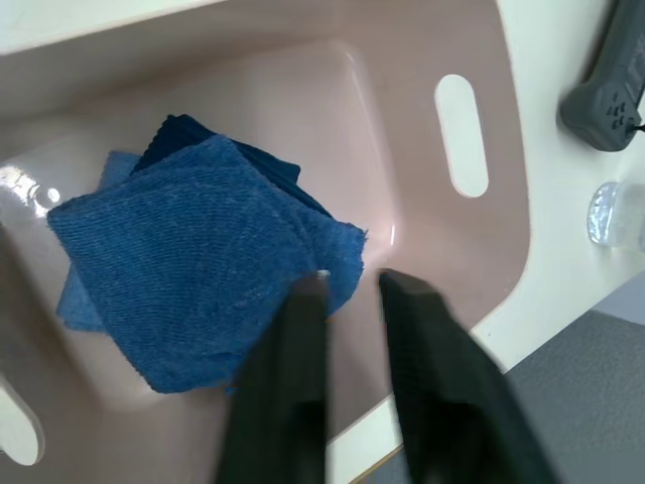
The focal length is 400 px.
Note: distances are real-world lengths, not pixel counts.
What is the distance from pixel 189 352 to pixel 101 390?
3.22 inches

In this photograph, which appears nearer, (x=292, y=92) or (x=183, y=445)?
(x=183, y=445)

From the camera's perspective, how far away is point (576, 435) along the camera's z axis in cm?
42.3

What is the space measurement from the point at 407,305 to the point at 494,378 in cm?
2.0

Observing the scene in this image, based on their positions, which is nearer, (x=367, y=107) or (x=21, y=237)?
(x=21, y=237)

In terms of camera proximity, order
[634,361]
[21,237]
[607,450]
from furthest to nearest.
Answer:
[634,361] → [607,450] → [21,237]

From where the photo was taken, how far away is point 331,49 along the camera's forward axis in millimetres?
219

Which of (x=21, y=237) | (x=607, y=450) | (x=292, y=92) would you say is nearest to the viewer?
(x=21, y=237)

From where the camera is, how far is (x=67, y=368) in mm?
168

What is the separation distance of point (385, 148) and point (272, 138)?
79 millimetres

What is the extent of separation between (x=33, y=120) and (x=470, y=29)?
185 mm

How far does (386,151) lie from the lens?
255 millimetres

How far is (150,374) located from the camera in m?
0.14

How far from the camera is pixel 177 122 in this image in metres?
0.16

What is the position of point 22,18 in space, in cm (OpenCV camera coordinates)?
(-11.7, -8.8, 15.3)

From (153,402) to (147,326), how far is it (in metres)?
0.08

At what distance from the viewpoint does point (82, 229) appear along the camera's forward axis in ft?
0.40

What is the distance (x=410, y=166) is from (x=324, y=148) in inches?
2.29

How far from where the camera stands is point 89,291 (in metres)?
0.13

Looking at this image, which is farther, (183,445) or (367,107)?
(367,107)

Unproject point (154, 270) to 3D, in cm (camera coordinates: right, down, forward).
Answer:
(-5.4, 0.9, 12.9)

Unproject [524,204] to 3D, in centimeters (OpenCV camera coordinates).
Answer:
(10.6, -2.0, 20.3)

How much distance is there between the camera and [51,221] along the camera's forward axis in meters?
0.12
